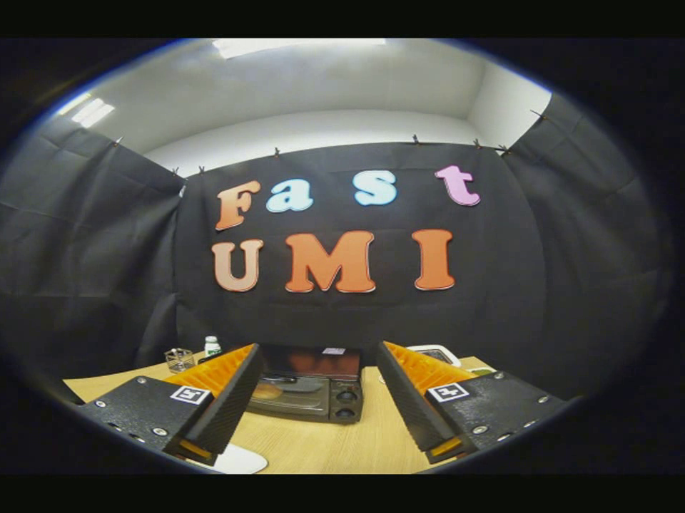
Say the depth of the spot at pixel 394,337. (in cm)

Depth: 81 cm.

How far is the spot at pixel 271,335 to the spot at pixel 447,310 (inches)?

It comes to 28 in.

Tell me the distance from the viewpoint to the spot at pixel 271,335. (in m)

The depth is 0.87 m.

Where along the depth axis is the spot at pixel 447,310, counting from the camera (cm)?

Somewhere near 82 cm.

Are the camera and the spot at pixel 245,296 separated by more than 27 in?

Yes.

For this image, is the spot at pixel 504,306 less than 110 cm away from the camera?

Yes.

